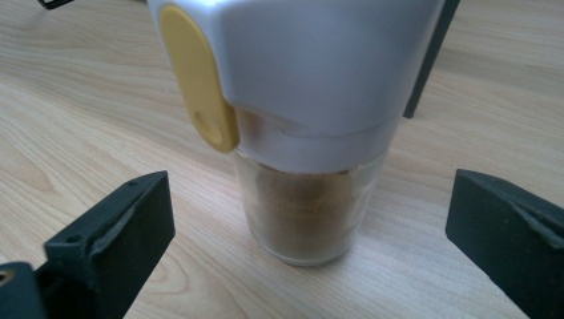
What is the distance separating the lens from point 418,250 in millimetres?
124

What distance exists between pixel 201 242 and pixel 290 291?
0.150 feet

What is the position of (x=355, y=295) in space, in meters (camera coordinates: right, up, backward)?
(0.029, -0.054, -0.114)

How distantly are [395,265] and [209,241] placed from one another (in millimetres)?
82

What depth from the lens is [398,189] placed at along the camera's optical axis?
144mm

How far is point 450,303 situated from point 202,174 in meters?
0.126

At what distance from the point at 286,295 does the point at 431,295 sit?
0.057 m

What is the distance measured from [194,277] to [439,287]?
0.326 ft

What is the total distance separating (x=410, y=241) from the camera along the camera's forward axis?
0.416 feet

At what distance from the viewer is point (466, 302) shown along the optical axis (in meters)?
0.110

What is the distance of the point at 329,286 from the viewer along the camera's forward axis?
11.7 centimetres

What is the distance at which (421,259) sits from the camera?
121 millimetres

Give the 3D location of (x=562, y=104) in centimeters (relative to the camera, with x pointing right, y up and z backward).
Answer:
(17.0, 3.3, -17.4)

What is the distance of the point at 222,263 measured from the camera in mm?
125

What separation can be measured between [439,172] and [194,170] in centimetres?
12.9

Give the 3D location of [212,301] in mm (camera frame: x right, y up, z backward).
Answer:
(-28, -57, -115)

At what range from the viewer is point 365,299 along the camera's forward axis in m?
0.113

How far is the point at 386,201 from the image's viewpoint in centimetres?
14.0
